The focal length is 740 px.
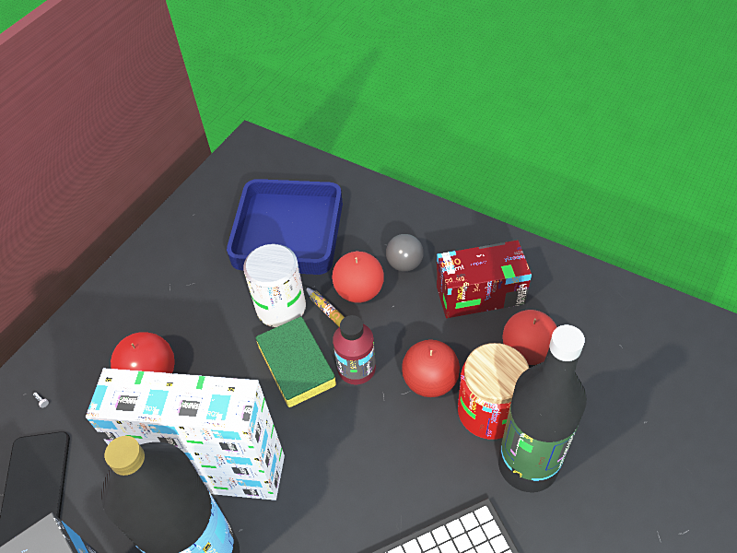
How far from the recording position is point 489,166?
7.215 feet

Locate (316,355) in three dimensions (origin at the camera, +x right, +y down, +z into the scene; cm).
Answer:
(-7.2, 10.8, 101.9)

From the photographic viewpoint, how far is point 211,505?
0.768 metres

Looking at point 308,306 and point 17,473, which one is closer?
point 17,473

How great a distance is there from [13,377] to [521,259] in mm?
739

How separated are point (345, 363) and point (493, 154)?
1400 millimetres

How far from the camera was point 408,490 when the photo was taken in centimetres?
92.8

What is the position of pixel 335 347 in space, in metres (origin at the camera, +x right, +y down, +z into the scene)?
(-0.043, 0.093, 0.967)

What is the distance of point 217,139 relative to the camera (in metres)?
2.325

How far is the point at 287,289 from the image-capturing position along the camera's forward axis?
1.015 meters

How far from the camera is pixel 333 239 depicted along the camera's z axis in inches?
45.14

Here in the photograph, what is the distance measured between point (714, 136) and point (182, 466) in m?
2.041

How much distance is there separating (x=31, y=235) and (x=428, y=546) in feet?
2.585

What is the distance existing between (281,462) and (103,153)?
64.0 cm

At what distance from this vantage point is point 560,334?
70.3 centimetres

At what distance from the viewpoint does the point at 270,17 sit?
8.845 feet

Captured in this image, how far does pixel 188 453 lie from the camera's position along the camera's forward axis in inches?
32.85

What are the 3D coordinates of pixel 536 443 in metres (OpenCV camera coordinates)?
(0.183, 0.182, 0.807)

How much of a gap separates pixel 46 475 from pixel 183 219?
1.476 feet

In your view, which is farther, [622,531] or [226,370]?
[226,370]

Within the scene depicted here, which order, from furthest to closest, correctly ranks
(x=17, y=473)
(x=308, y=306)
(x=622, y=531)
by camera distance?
(x=308, y=306) > (x=17, y=473) > (x=622, y=531)

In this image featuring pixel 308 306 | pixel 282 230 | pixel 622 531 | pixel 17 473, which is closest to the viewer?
pixel 622 531

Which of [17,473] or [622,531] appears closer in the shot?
[622,531]
